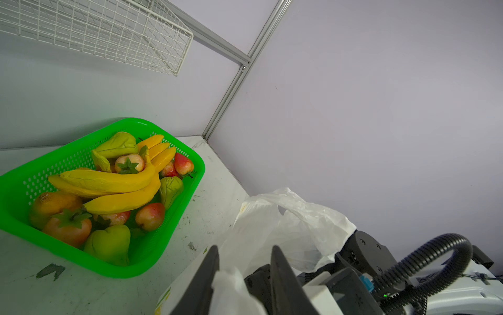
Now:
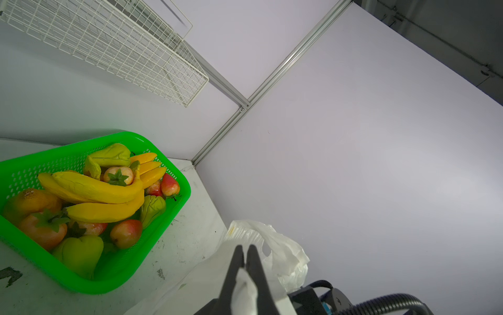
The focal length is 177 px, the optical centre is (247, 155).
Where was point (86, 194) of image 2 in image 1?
[100, 188]
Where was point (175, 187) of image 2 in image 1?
[189, 164]
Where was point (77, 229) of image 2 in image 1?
[102, 221]
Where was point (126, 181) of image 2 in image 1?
[137, 168]
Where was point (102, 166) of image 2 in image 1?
[110, 158]
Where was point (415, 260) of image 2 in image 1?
[456, 197]
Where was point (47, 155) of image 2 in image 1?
[51, 156]
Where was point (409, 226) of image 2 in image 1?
[449, 162]
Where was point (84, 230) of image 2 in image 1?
[109, 221]
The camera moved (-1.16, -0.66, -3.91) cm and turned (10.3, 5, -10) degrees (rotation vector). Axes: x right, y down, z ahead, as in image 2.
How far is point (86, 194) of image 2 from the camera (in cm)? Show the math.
In image 1: (100, 188)
Lens distortion: small
Without the rotation = (100, 188) rotated by (-10.3, -5, 10) degrees = (58, 195)
Parallax in x = 58 - 86 = -28 px
Pixels from centre = 58 - 247 = -189 px
Depth = (focal length * move right - pixels from centre * move ahead) / parallax = (177 * (-1.16) - (-189) * (-3.91)) / (-28) = (-205.32 - 738.99) / (-28) = -944.31 / (-28) = 33.7 cm
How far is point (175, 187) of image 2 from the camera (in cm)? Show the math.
In image 1: (189, 164)
Lens distortion: small
Without the rotation = (189, 164) rotated by (-10.3, -5, 10) degrees = (166, 185)
Parallax in x = 166 - 175 = -9 px, too small to triangulate
Depth by eye ~ 55.8 cm
